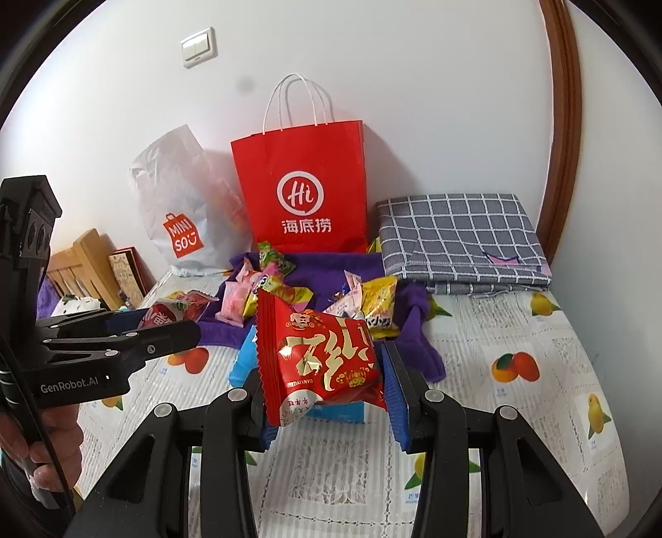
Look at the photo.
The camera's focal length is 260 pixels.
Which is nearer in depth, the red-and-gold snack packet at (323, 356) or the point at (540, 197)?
red-and-gold snack packet at (323, 356)
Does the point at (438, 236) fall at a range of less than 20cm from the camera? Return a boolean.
False
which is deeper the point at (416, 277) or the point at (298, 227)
point at (298, 227)
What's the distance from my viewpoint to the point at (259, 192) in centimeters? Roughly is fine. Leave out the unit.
43
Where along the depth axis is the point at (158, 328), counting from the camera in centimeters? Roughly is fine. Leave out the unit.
12
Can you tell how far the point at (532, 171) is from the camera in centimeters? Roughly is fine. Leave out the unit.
42
